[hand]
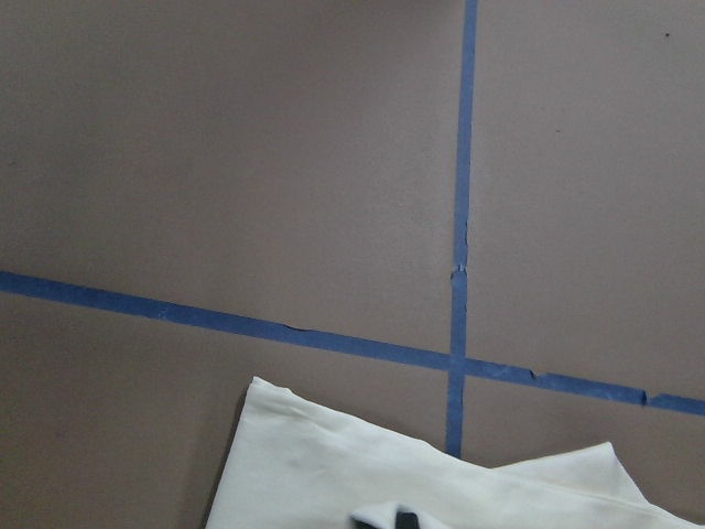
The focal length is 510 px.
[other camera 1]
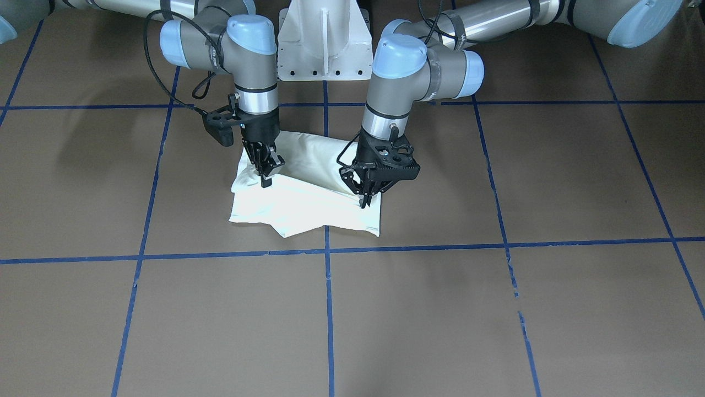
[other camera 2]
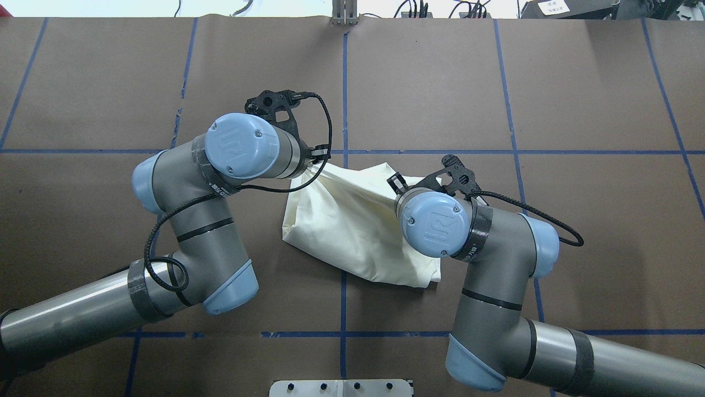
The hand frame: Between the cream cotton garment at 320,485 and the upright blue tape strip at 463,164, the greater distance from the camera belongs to the upright blue tape strip.
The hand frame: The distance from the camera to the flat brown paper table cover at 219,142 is 31 centimetres.
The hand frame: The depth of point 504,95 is 38 centimetres.
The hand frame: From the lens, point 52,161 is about 29 centimetres away.
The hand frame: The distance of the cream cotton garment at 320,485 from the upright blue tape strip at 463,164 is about 22 centimetres.
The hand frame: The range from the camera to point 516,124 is 37 centimetres.
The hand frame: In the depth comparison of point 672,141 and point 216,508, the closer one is point 216,508.
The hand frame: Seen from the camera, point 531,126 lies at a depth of 38 centimetres.
